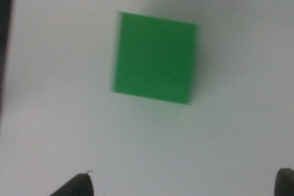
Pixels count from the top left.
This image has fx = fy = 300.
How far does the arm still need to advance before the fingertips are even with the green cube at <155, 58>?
9 centimeters

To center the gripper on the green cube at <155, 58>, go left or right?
Left

